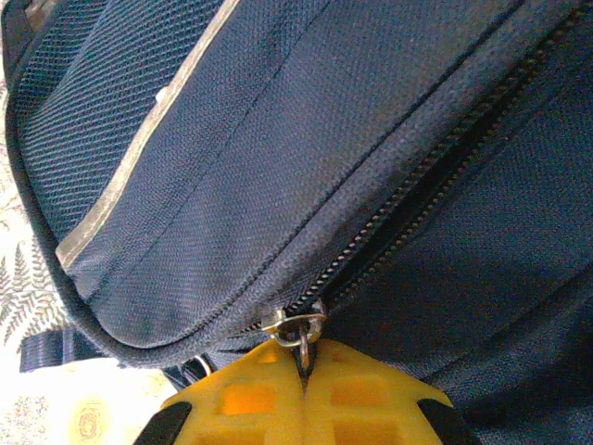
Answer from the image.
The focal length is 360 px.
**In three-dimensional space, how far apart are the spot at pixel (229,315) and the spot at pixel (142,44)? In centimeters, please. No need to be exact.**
8 centimeters

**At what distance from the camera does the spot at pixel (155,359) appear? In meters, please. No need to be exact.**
0.09 meters

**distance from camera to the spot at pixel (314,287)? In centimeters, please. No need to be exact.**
8 centimeters

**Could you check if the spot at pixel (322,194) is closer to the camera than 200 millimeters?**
yes

